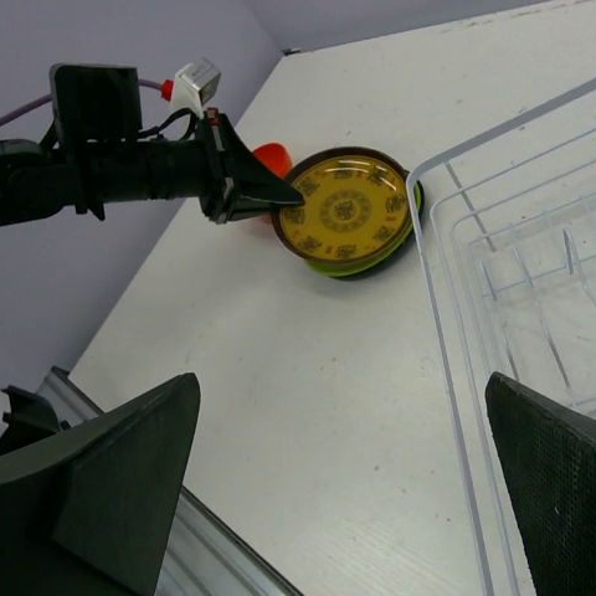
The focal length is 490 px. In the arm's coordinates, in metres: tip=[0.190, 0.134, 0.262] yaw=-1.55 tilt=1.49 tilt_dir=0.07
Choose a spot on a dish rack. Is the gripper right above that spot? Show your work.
Dish rack: at (577, 263)
Going straight down, the gripper lands at: (544, 512)
Offset right in the image ~ 0.069 m
Offset up in the image ~ 0.185 m
Image right, in the arm's axes = (cos(yaw), sin(yaw)) = (cos(-1.55), sin(-1.55)) = (0.021, -1.000)
Image up, in the arm's axes = (-sin(yaw), cos(yaw)) = (1.000, 0.021)
Move = offset right * image right + offset up * image up = 0.069 * (0.021, -1.000) + 0.185 * (1.000, 0.021) = (0.186, -0.065) m
Goal = tip + move = (0.190, 0.134) + (0.186, -0.065) = (0.376, 0.069) m
Length of the move = sqrt(0.186**2 + (-0.065)**2) = 0.197 m
Lined up (within 0.02 m)? 0.197 >= 0.02, so no
